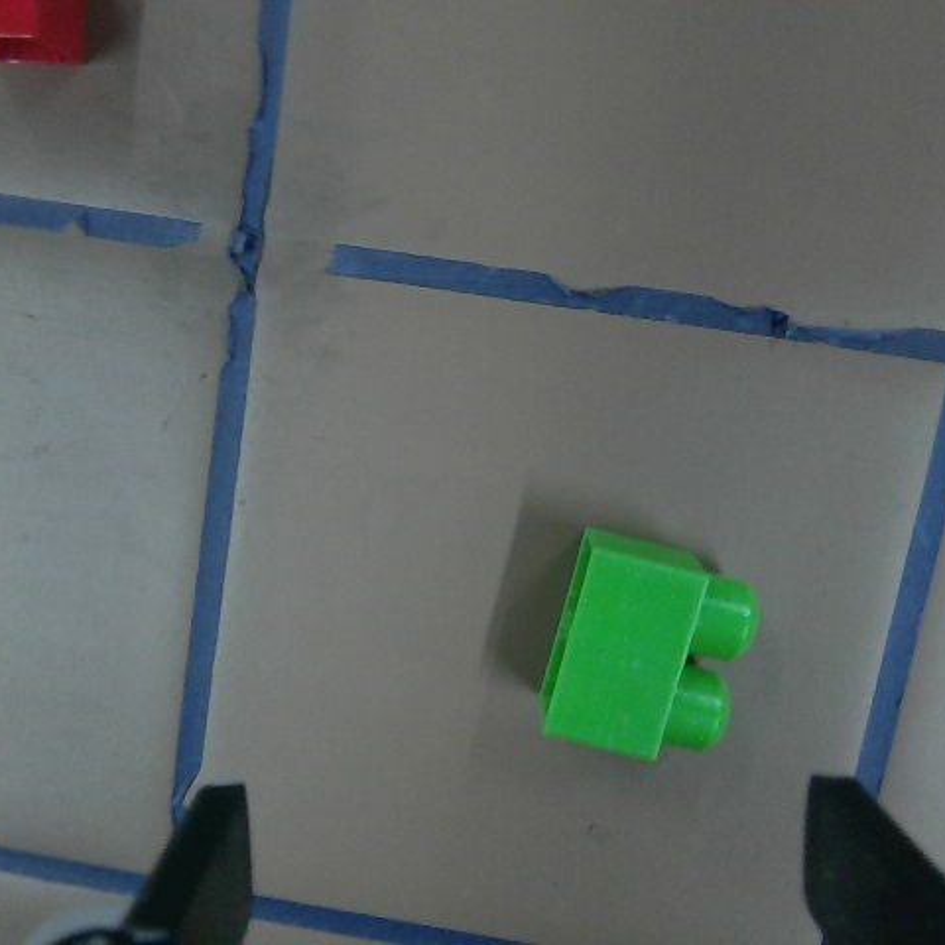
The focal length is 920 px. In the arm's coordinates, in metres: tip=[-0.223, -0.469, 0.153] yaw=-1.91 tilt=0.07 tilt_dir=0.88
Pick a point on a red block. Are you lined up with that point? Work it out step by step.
Red block: at (6, 30)
Where the gripper would land: (522, 598)
Error right in the picture ≈ -0.150 m
Error up in the picture ≈ 0.184 m
Picture right, in the arm's axes = (cos(yaw), sin(yaw)) = (cos(-1.91), sin(-1.91)) = (-0.333, -0.943)
Picture up, in the arm's axes = (-sin(yaw), cos(yaw)) = (0.943, -0.333)
Move = error right * picture right + error up * picture up = -0.150 * (-0.333, -0.943) + 0.184 * (0.943, -0.333) = (0.223, 0.080) m
Target = tip + move = (-0.223, -0.469) + (0.223, 0.080) = (0.000, -0.389) m
Length of the move = sqrt(0.223^2 + 0.080^2) = 0.237 m
Lined up (within 0.02 m)? 0.237 >= 0.02, so no
